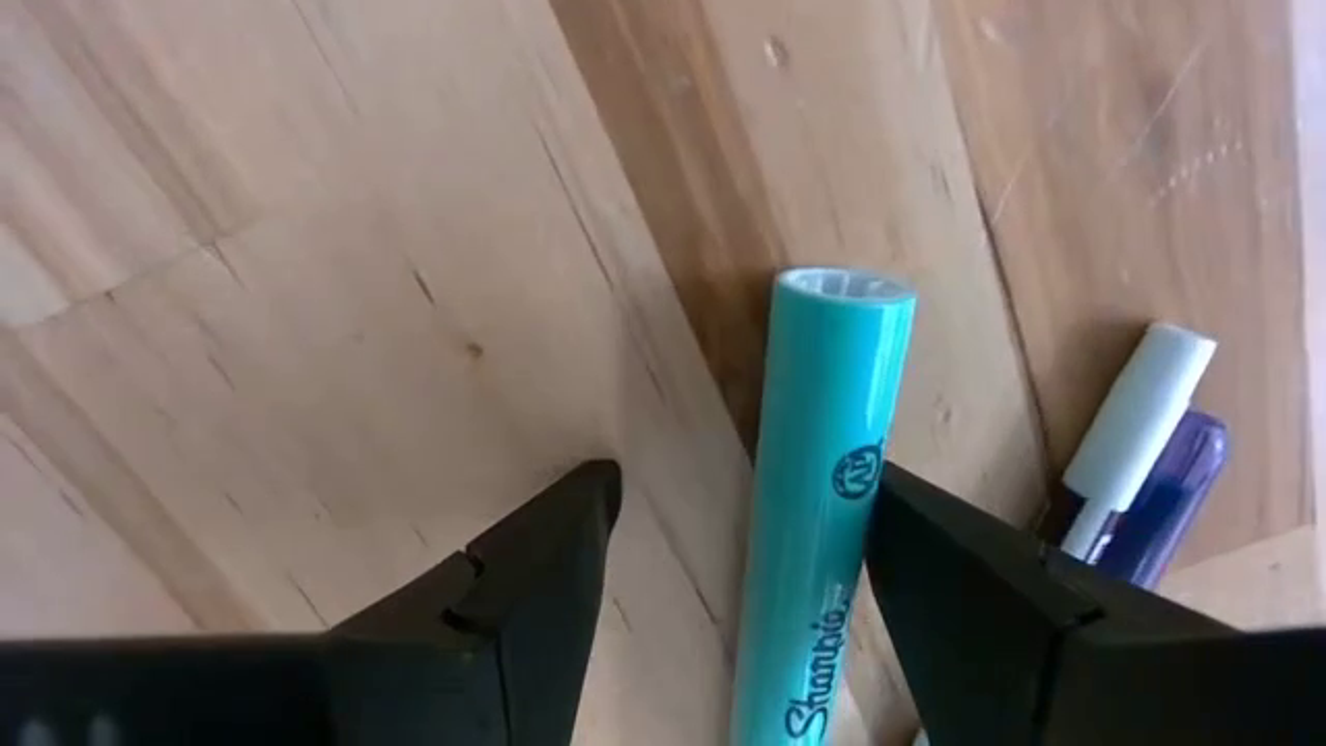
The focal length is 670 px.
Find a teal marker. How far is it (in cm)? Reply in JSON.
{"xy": [840, 322], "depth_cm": 7.4}
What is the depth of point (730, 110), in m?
0.076
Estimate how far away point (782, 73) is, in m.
0.075
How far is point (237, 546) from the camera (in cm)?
10.0
